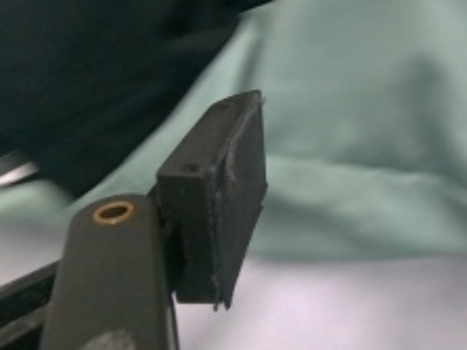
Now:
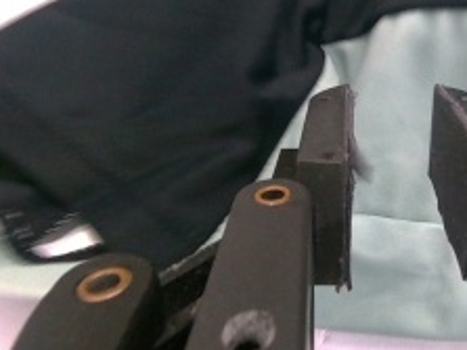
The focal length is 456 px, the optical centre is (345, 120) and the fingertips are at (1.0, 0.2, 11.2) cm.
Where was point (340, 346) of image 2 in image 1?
[275, 276]
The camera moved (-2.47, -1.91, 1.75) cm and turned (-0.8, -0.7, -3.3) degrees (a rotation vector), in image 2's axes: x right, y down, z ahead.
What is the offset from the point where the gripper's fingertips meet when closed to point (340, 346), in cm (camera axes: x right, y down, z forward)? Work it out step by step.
Same point in image 1: (275, 276)
Lens distortion: small
Without the rotation = (275, 276) rotated by (0.8, 0.7, 3.3) degrees = (272, 265)
Parallax in y = 265 - 346 = -81 px
Pixels from centre = 265 - 120 = 145 px
Depth = (focal length · move down - pixels from centre · move ahead) / parallax = (456 · (-1.91) - 145 · 1.75) / (-81) = (-870.96 - 253.75) / (-81) = -1124.71 / (-81) = 13.9 cm
Right of the camera = (x - centre x) · depth / focal length = (340 - 345) · 13.9 / 456 = -0.2 cm
Down from the camera = (y - centre y) · depth / focal length = (346 - 120) · 13.9 / 456 = 6.9 cm
From the fingertips = (right, down, depth) - fingertips = (-0.2, 6.9, 13.9) - (1.0, 0.2, 11.2) = (-1.2, 6.7, 2.7) cm
Would the fingertips close on that exact spot? no
